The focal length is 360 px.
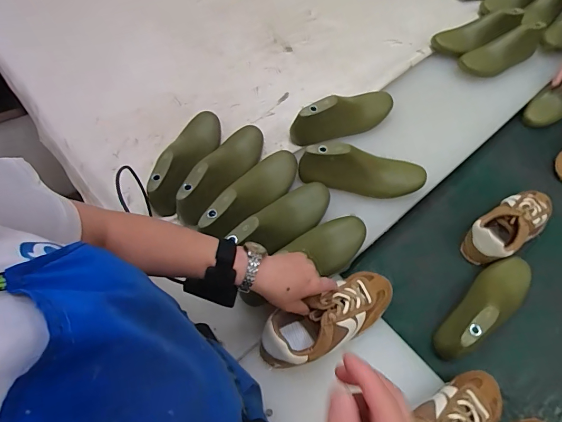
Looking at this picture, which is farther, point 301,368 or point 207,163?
point 207,163

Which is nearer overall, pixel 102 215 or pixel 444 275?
pixel 102 215

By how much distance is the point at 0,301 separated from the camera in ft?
0.611

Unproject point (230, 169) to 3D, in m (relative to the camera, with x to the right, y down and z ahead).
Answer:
(-0.088, -0.073, 0.633)

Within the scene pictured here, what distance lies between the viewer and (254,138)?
0.710m

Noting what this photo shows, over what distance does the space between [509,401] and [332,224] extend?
38.9 cm

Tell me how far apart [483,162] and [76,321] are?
0.866m

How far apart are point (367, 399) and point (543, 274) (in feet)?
2.053

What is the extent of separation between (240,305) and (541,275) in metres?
0.552

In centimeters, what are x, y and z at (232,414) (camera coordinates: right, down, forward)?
(-4.2, 17.9, 31.7)

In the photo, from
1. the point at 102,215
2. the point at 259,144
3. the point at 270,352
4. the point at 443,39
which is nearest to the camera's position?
the point at 102,215

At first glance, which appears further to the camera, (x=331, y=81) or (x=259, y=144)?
(x=331, y=81)

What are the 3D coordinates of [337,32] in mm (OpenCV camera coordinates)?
(146, -464, 938)

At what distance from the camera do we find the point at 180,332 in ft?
0.951

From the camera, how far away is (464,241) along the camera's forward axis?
677mm

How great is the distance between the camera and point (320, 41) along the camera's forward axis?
2.970 ft

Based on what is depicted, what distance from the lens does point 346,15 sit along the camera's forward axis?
975 millimetres

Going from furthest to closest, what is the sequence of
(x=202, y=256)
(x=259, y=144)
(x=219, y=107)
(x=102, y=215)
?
(x=219, y=107), (x=259, y=144), (x=202, y=256), (x=102, y=215)

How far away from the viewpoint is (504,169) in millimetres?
810

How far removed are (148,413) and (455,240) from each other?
0.638 meters

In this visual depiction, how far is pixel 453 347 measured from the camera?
0.553m

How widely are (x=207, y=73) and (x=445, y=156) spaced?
589 millimetres

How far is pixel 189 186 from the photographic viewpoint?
1.947 ft
